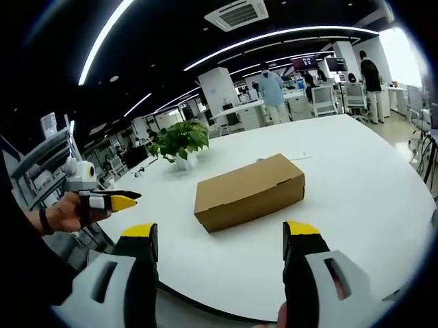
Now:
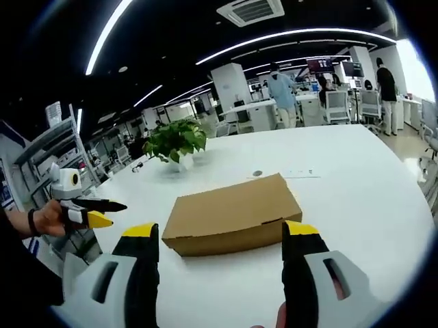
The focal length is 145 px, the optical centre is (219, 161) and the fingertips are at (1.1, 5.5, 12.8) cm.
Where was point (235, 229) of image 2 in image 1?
[257, 192]
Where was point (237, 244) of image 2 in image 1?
[258, 209]
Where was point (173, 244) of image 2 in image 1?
[203, 218]
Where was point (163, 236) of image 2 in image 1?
[195, 211]
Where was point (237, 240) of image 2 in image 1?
[258, 203]
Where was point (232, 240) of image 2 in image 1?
[254, 204]
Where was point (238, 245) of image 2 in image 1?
[258, 210]
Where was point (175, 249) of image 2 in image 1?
[204, 224]
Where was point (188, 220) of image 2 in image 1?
[214, 195]
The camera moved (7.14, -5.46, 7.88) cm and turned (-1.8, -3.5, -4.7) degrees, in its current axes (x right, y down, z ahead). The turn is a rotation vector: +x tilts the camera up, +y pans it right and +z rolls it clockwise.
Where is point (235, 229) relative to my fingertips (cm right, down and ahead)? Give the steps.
Match in image 1: (257, 192)
Lens distortion: too large to triangulate
Estimated depth ≈ 24.2 cm
Right of the camera ≈ 2.9 cm
Down from the camera ≈ 12.4 cm
Offset = (right, down, depth) - fingertips = (2.9, 12.4, 24.2) - (1.1, 5.5, 12.8) = (1.8, 6.9, 11.4) cm
Is that point where the fingertips would close? no
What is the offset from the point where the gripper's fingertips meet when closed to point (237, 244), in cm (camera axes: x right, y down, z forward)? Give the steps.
Match in image 1: (258, 209)
Lens distortion: too large to triangulate
Estimated depth ≈ 26.2 cm
Right of the camera ≈ 3.8 cm
Down from the camera ≈ 17.3 cm
Offset = (right, down, depth) - fingertips = (3.8, 17.3, 26.2) - (1.1, 5.5, 12.8) = (2.7, 11.8, 13.4) cm
Is that point where the fingertips would close? no
